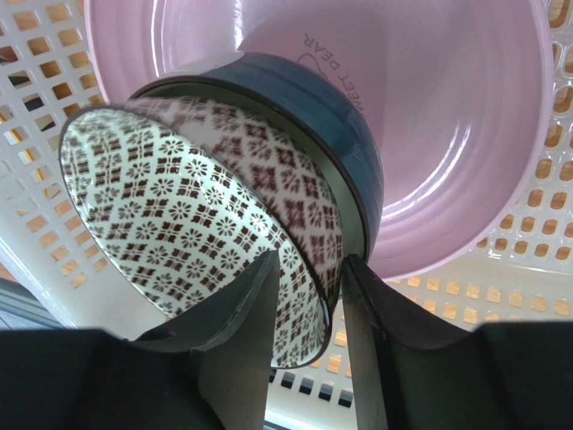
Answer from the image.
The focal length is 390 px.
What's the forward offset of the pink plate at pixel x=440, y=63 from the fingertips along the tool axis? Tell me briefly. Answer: The pink plate at pixel x=440, y=63 is 0.065 m ahead.
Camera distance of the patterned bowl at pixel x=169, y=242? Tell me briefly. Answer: Roughly 0.180 m from the viewpoint.
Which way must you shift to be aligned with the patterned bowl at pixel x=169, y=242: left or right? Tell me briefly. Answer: Should be left.
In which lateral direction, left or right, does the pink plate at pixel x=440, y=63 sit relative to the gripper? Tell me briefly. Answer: Right.
